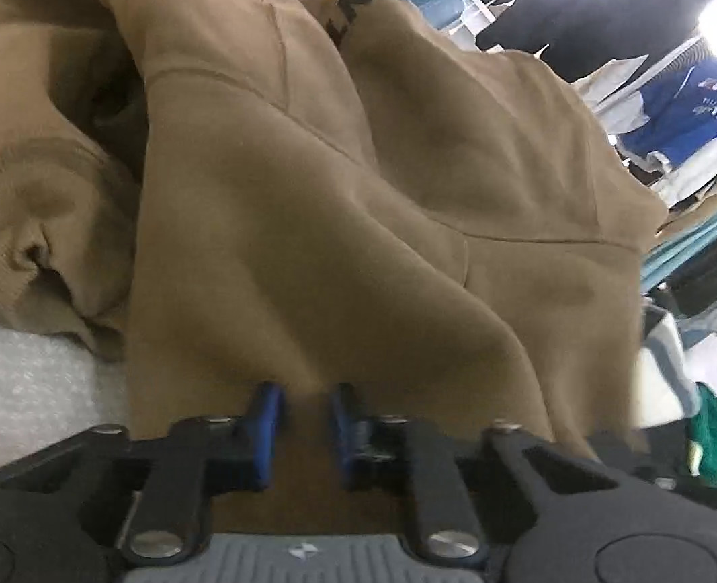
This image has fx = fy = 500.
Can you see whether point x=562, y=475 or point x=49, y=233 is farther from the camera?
point x=49, y=233

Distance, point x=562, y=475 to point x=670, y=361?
0.631 meters

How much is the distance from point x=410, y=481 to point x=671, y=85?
2.039 meters

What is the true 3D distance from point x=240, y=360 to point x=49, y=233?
0.098 meters

